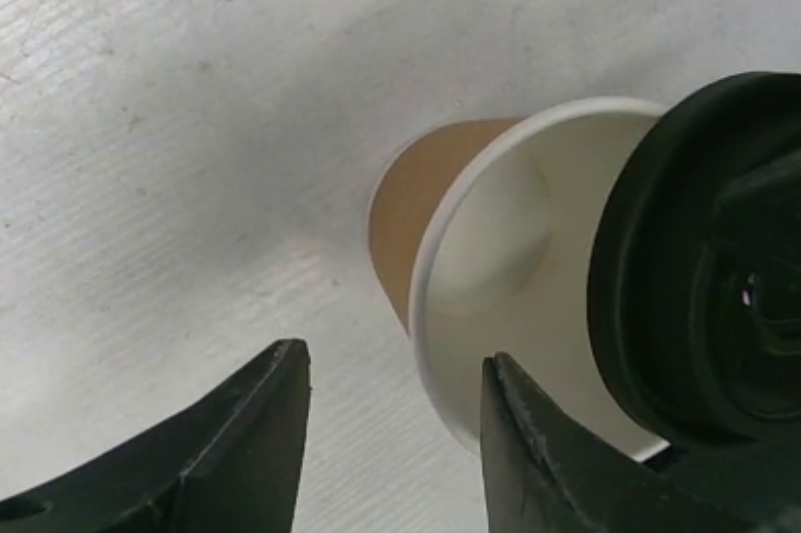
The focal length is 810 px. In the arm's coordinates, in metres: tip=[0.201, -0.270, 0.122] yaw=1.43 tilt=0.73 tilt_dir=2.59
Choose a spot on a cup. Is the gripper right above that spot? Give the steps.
Cup: at (511, 256)
Where the gripper would land: (292, 252)
Gap right in the picture ~ 0.074 m
Gap up in the picture ~ -0.006 m
Picture right, in the arm's axes = (cos(yaw), sin(yaw)) = (cos(1.43), sin(1.43)) = (0.140, 0.990)
Picture up, in the arm's axes = (-sin(yaw), cos(yaw)) = (-0.990, 0.140)
Move = gap right * picture right + gap up * picture up = 0.074 * (0.140, 0.990) + (-0.006) * (-0.990, 0.140) = (0.016, 0.072) m
Goal = tip + move = (0.201, -0.270) + (0.016, 0.072) = (0.217, -0.198) m
Distance to move = sqrt(0.016**2 + 0.072**2) = 0.074 m
Lined up (within 0.02 m)? 0.074 >= 0.02, so no
